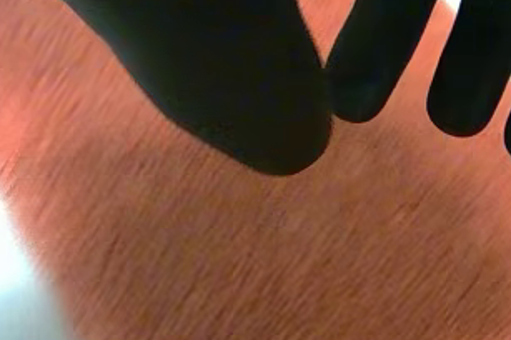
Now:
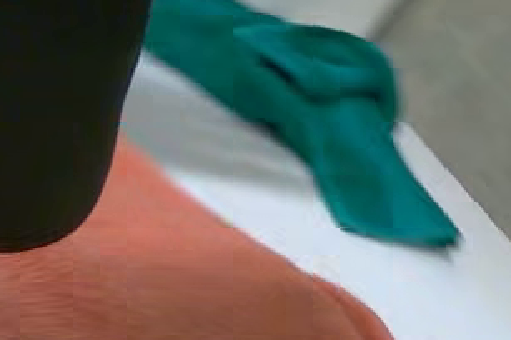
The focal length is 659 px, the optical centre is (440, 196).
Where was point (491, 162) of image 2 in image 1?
out of view
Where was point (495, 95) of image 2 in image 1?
out of view
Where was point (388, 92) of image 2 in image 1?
out of view
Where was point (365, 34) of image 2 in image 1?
out of view
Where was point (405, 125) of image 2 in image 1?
out of view
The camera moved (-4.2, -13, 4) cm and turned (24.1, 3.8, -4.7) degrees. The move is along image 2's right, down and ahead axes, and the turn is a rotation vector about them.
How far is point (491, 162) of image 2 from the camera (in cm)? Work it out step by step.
Match in image 1: out of view, so can't triangulate
Depth: about 79.0 cm
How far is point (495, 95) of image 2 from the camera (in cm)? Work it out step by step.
Match in image 1: out of view, so can't triangulate
Depth: about 80.3 cm
